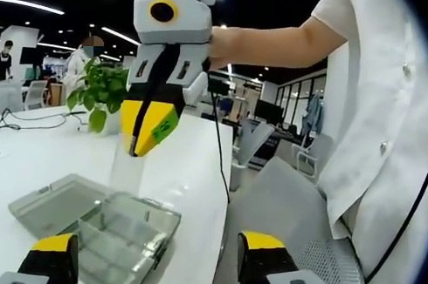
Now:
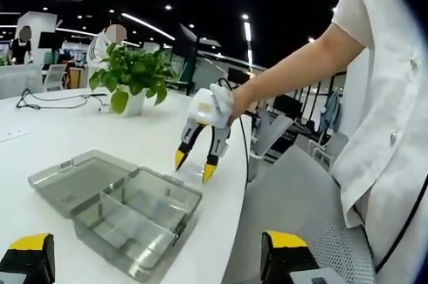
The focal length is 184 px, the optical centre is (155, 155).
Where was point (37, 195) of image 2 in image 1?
[18, 223]
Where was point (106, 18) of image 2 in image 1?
[86, 32]
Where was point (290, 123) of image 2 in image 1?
[272, 130]
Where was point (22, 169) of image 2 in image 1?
[2, 195]
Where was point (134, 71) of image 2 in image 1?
[112, 89]
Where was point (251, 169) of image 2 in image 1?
[234, 179]
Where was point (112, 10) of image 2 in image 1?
[92, 25]
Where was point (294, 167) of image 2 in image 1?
[278, 179]
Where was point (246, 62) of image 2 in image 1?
[226, 71]
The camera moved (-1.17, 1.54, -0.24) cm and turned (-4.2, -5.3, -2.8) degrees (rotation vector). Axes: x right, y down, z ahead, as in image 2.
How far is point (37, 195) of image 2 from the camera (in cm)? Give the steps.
Same point in image 1: (18, 223)
Lens distortion: too large to triangulate
Estimated depth ≈ 25.3 cm
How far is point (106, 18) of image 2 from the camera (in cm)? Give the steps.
Same point in image 1: (86, 32)
Lens distortion: too large to triangulate
Estimated depth ≈ 407.3 cm
